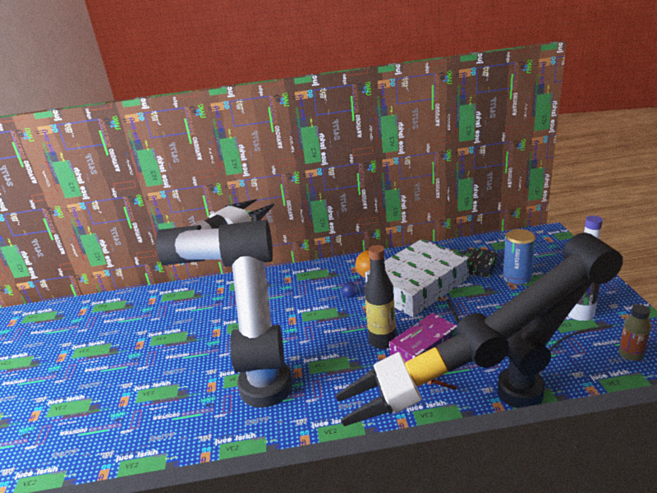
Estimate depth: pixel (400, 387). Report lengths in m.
0.859

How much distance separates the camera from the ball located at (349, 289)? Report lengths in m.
1.309

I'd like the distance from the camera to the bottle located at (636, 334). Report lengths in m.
1.024

